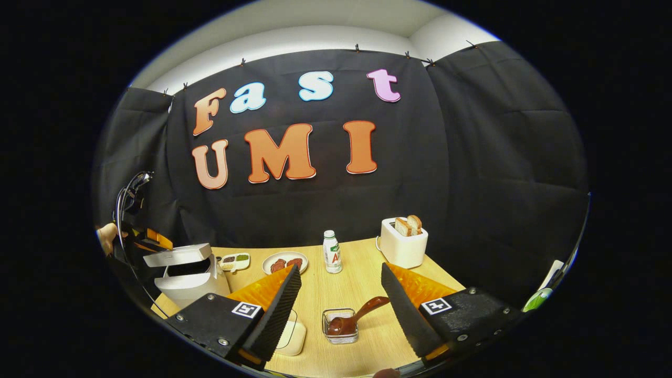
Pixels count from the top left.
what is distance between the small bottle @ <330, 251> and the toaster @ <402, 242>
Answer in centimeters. 25.3 centimeters
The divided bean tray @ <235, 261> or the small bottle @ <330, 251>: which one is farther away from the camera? the divided bean tray
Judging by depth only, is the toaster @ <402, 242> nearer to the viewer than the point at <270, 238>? yes
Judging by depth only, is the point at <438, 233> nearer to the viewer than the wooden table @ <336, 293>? no
